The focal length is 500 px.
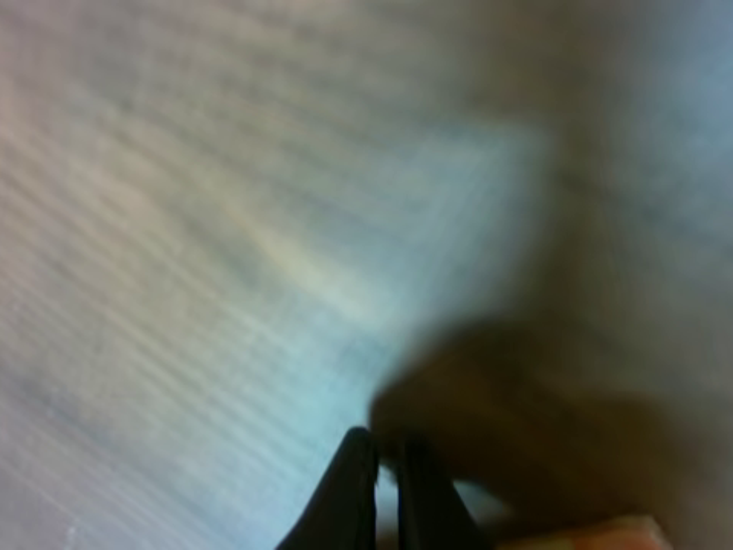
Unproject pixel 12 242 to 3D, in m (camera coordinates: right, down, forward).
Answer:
(-0.082, -0.008, 0.121)

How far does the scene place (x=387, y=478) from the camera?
0.101m

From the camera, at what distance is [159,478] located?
12.5 centimetres

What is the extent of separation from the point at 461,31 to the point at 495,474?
0.078 metres

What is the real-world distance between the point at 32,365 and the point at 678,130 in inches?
5.88

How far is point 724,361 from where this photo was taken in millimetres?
74

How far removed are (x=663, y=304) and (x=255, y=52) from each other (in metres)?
0.081

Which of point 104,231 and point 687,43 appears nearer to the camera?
point 687,43

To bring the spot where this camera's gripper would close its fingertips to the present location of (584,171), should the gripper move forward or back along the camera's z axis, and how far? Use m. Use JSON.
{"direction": "back", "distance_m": 0.020}

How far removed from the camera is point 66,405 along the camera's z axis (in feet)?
0.425

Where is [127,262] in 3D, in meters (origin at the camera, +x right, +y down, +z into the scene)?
(-0.051, -0.003, 0.110)

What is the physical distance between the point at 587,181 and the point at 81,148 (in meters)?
0.099

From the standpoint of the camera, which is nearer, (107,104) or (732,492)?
(732,492)

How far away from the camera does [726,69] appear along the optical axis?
65 millimetres

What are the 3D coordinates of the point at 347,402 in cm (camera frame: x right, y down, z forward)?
(-0.4, 2.6, 10.0)

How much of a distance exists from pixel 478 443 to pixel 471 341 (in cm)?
2.1

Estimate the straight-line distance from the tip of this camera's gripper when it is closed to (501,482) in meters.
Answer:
0.020

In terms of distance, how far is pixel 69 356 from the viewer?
12.4 cm

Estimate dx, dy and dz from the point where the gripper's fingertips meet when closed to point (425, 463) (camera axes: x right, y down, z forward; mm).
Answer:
(3, -5, -18)

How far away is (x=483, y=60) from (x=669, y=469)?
75 mm

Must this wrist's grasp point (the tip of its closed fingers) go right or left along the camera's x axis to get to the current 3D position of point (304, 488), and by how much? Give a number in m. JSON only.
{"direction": "left", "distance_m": 0.020}

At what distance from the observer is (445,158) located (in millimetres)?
81

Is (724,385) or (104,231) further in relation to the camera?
(104,231)

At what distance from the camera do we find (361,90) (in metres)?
0.083

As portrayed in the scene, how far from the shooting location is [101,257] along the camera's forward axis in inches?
4.43
